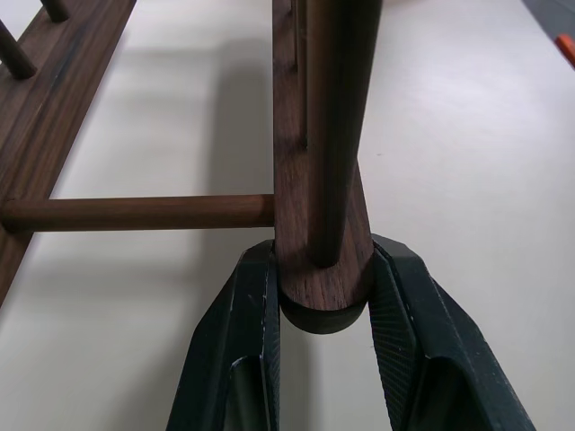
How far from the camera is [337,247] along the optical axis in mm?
79

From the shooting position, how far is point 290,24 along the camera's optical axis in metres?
0.146

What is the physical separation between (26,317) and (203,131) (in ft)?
0.379

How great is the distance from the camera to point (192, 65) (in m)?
0.221

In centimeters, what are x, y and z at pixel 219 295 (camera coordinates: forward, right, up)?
(7.1, -1.4, -1.6)

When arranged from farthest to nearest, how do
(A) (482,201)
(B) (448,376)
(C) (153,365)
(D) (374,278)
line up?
1. (A) (482,201)
2. (C) (153,365)
3. (D) (374,278)
4. (B) (448,376)

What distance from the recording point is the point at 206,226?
10.7cm

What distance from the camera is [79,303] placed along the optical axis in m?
0.128

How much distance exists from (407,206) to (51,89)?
157 millimetres

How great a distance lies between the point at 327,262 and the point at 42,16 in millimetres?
180

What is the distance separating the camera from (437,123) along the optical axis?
20.4 cm

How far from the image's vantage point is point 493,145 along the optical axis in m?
0.193

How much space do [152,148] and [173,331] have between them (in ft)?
0.326

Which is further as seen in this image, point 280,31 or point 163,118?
point 163,118

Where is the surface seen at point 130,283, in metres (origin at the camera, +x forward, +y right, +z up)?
(0.134, -0.062, -0.025)

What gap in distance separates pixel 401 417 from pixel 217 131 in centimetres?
16.1

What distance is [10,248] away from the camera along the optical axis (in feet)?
0.362

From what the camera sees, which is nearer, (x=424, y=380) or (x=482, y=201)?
(x=424, y=380)

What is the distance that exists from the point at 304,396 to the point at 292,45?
126mm

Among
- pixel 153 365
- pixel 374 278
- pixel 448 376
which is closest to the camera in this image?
pixel 448 376

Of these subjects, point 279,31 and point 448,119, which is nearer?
point 279,31

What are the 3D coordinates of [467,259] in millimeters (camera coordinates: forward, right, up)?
(148, 73, -18)

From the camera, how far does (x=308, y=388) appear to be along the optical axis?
113 mm
